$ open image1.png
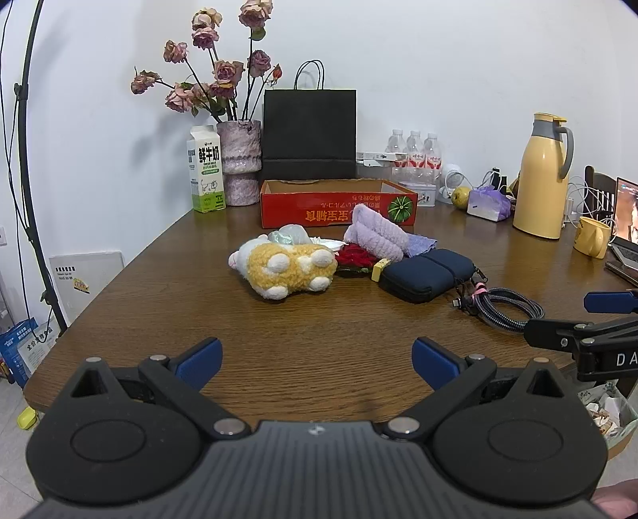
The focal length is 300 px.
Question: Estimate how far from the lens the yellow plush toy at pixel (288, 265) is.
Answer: 0.314 metres

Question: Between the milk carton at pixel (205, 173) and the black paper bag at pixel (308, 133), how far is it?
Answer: 0.296 metres

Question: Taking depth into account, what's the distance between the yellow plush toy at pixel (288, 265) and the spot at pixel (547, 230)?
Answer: 0.656 metres

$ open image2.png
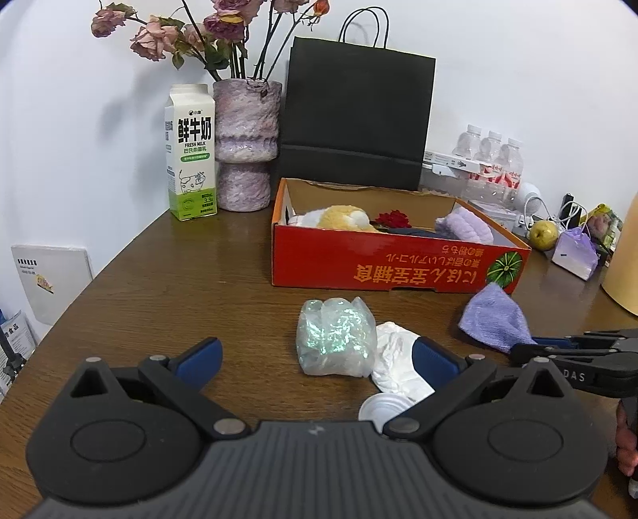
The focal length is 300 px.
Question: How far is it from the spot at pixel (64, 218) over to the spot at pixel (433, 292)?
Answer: 0.912 metres

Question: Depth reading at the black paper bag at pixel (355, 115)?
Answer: 0.460 metres

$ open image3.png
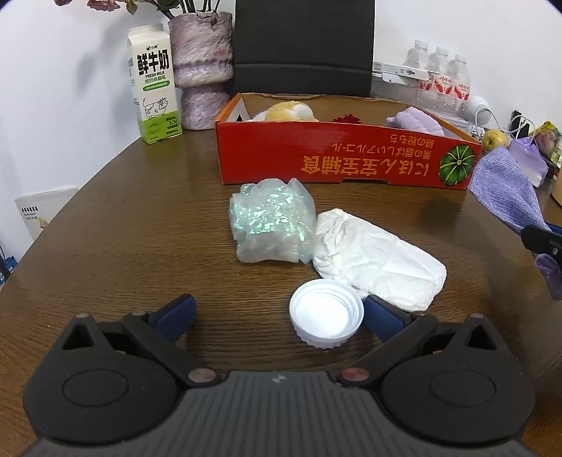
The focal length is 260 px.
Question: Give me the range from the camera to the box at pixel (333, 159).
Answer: 0.265 metres

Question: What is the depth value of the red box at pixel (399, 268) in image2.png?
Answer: 0.315 metres

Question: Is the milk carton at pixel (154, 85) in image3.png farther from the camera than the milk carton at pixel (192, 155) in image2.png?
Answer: No

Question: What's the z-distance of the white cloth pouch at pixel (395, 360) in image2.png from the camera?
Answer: 0.218 metres

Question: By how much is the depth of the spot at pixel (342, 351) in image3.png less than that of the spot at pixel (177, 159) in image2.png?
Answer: 0.284 metres

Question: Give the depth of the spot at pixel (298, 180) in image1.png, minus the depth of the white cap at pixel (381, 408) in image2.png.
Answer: 0.620 metres

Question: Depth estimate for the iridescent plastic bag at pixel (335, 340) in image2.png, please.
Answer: 0.191 metres

